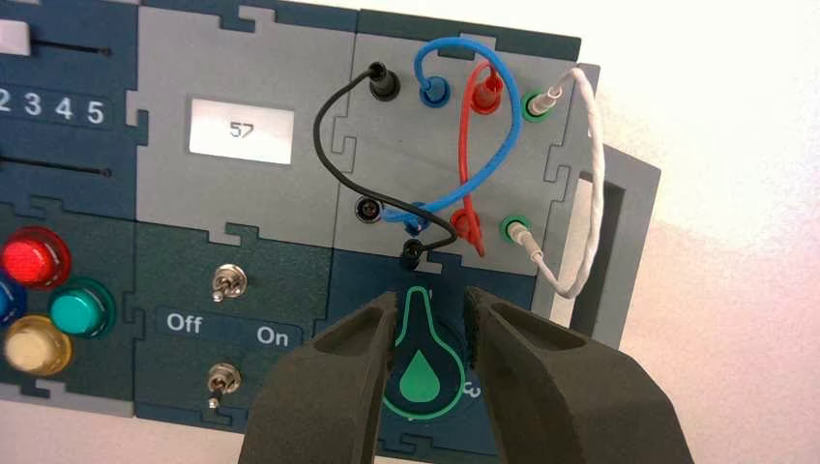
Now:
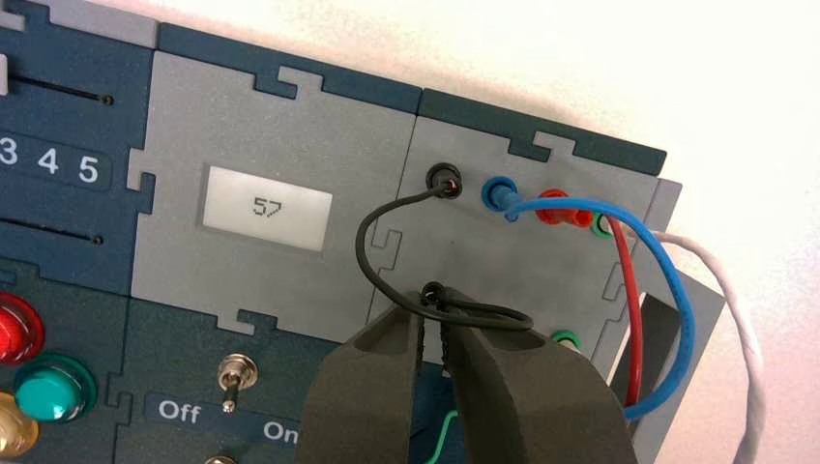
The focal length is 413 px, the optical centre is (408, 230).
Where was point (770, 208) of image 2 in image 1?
[690, 82]
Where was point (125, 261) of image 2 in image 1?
[130, 189]
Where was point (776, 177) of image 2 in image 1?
[690, 53]
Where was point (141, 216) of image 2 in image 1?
[140, 148]
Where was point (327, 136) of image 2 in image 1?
[284, 61]
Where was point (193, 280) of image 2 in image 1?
[186, 201]
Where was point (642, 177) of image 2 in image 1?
[562, 63]
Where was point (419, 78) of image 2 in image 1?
[355, 3]
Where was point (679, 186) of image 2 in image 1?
[597, 68]
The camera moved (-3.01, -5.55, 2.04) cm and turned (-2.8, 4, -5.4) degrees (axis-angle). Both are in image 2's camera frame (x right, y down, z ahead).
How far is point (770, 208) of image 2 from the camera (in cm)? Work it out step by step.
Same point in image 1: (690, 82)
Lens distortion: small
With the camera's turn undone = (690, 82) rotated by (2.8, -4, 5.4) degrees = (667, 91)
Shift in y = 91 − 208 = -117 px
Pixels from centre = 91 − 230 = -139 px
Depth = (focal length × move down − pixels from centre × move ahead) ÷ shift = (413 × (-5.55) − (-139) × 2.04) ÷ (-117) = (-2292.15 − (-283.56)) ÷ (-117) = -2008.59 ÷ (-117) = 17.2 cm
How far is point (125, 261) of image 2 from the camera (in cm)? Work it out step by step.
Same point in image 1: (130, 189)
Lens distortion: small
With the camera's turn undone = (130, 189) rotated by (2.8, -4, 5.4) degrees = (90, 137)
Shift in y = 137 − 261 = -124 px
Pixels from centre = 137 − 230 = -93 px
Depth = (focal length × move down − pixels from centre × move ahead) ÷ shift = (413 × (-5.55) − (-93) × 2.04) ÷ (-124) = (-2292.15 − (-189.72)) ÷ (-124) = -2102.43 ÷ (-124) = 17.0 cm
